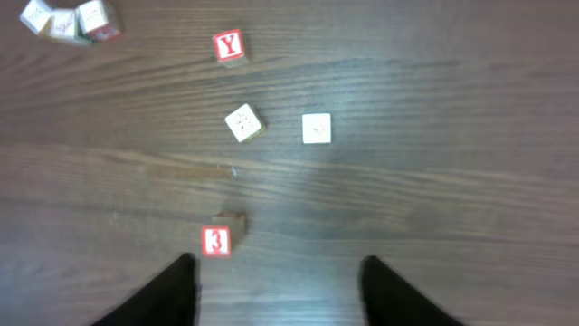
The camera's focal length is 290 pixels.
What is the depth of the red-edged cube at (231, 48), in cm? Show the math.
Real size ≈ 3.0 cm
Edge pixels: (216, 52), (243, 46)
Apparent size = √((243 − 216)² + (52 − 46)²) = 28 px
Depth = focal length × real size ÷ apparent size = 290 × 3.0 ÷ 28 = 31.1 cm
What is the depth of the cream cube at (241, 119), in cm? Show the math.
Real size ≈ 3.4 cm
Edge pixels: (235, 110), (253, 136)
Apparent size = √((253 − 235)² + (136 − 110)²) = 32 px
Depth = focal length × real size ÷ apparent size = 290 × 3.4 ÷ 32 = 30.8 cm
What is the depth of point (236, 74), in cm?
34.6
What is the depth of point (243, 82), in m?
0.345
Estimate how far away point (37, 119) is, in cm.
38.4
